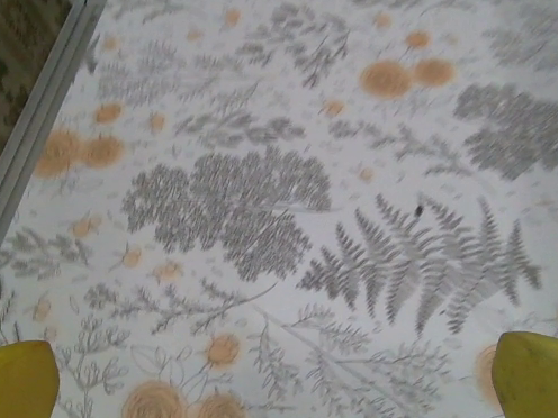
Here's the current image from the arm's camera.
(1) Distance to point (487, 32) exceeds distance to point (82, 357) by how much? Report lengths in inches. Just the number.
Solution: 4.1
(2) Estimate the distance between the camera and point (299, 274). Report lengths in inches. Just the number.
Solution: 11.8
(3) Depth of point (306, 261) from the viewer? Report lengths in inches. Just the number.
Solution: 12.0
